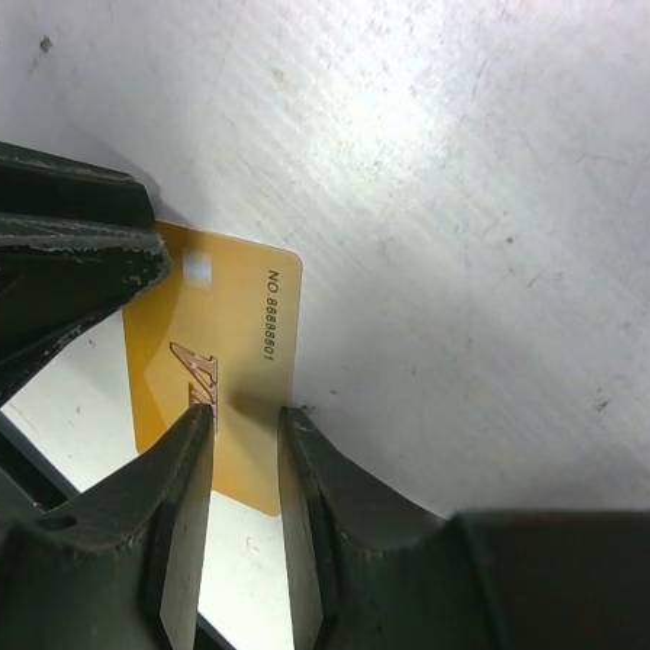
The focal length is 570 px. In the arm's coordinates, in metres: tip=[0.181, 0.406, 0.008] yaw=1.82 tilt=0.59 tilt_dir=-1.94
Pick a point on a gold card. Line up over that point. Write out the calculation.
Gold card: at (209, 337)
Spot straight below the gripper: (256, 405)
Gap right in the image ≈ -0.014 m
Gap up in the image ≈ 0.017 m
Image right, in the arm's axes = (cos(yaw), sin(yaw)) = (cos(1.82), sin(1.82)) = (-0.247, 0.969)
Image up, in the arm's axes = (-sin(yaw), cos(yaw)) = (-0.969, -0.247)
Move = gap right × image right + gap up × image up = -0.014 × (-0.247, 0.969) + 0.017 × (-0.969, -0.247) = (-0.013, -0.018) m
Goal = tip + move = (0.181, 0.406) + (-0.013, -0.018) = (0.168, 0.388) m
Distance to move = √((-0.013)² + (-0.018)²) = 0.022 m
Already lined up (within 0.02 m)? 0.022 ≥ 0.02, so no
